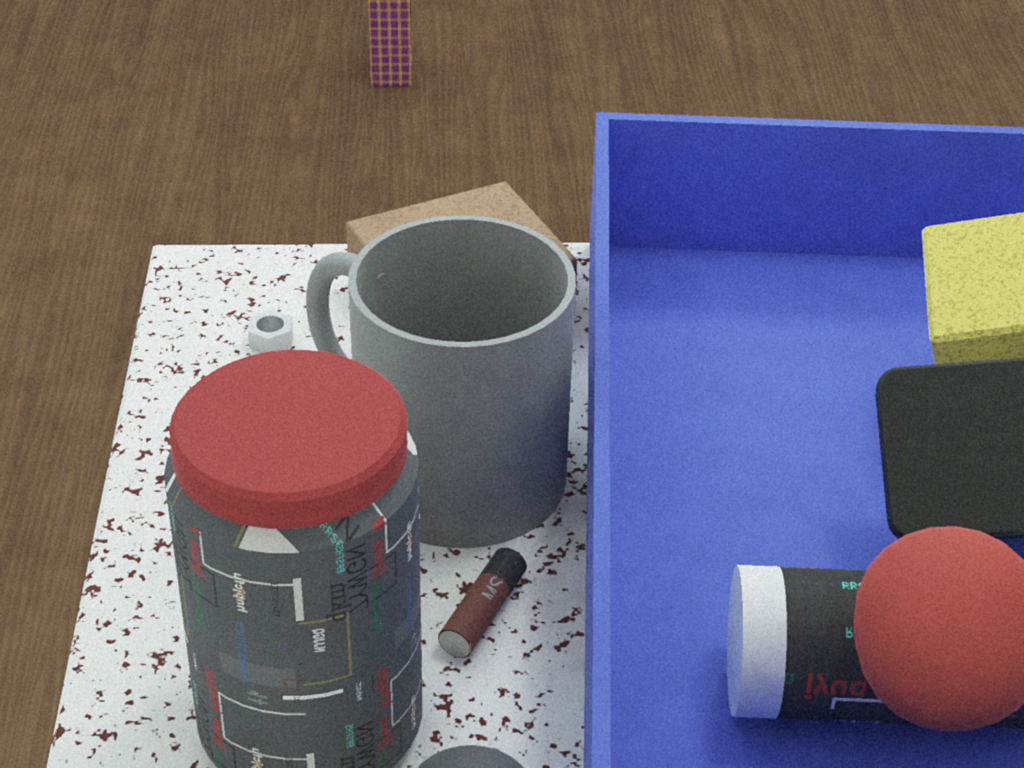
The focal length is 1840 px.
> Given the nut located at (270, 331) and the jar located at (298, 562), return the one closer to the camera.
The nearer one is the jar.
> Is the distance from the camera to the point at (986, 119) greater than the distance to the mug located at (466, 391)?
yes
> I'd like the distance from the camera to the point at (55, 389).
The point at (55, 389) sits about 5.9 ft away.
